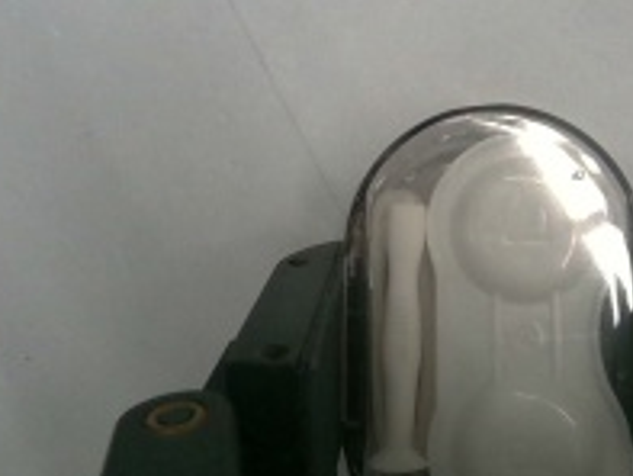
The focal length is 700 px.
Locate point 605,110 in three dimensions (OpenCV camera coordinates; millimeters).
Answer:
(47, -21, 110)

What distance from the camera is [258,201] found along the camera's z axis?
11.8 centimetres

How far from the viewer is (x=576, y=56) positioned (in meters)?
0.112

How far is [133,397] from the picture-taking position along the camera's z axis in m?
0.117

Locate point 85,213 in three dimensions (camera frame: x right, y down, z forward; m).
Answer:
(-0.037, -0.004, 0.123)

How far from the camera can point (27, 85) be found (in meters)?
0.128

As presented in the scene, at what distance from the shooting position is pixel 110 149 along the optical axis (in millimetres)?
124

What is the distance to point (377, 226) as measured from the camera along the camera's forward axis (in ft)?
0.268

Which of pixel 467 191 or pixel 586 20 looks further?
pixel 586 20

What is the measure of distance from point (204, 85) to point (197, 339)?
4.2 cm

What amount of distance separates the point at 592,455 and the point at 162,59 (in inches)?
3.68

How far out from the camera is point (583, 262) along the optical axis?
7.8cm

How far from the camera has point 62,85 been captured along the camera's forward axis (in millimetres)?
127

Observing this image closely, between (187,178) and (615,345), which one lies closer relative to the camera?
(615,345)

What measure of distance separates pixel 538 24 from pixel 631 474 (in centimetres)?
7.5

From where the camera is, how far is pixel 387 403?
79 millimetres

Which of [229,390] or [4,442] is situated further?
[4,442]

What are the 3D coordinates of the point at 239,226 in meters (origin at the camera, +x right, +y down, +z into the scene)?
(-0.012, -0.002, 0.118)

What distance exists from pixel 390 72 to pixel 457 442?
6.5cm
